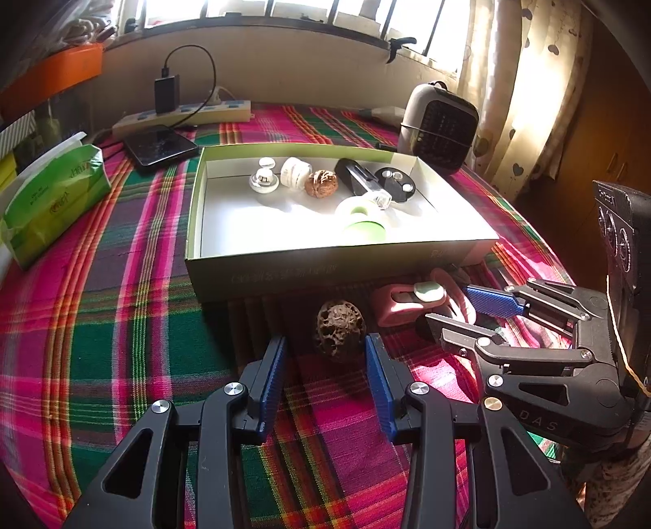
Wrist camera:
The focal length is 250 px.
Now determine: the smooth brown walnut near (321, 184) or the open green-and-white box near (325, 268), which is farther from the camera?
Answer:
The smooth brown walnut.
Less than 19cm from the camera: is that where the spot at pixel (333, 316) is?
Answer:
Yes.
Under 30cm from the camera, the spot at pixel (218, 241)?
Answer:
Yes.
